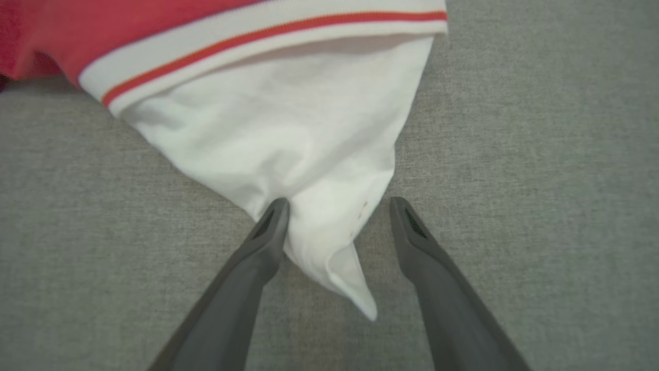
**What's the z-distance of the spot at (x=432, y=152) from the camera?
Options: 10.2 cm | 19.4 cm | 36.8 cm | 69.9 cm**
10.2 cm

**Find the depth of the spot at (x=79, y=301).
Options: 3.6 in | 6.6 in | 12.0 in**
3.6 in

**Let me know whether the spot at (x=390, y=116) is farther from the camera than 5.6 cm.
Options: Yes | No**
Yes

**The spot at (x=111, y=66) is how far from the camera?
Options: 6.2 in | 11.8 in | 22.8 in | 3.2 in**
3.2 in

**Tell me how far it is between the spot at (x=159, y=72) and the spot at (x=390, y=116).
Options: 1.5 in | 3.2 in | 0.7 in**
3.2 in

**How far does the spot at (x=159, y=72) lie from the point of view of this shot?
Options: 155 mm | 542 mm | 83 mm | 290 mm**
83 mm

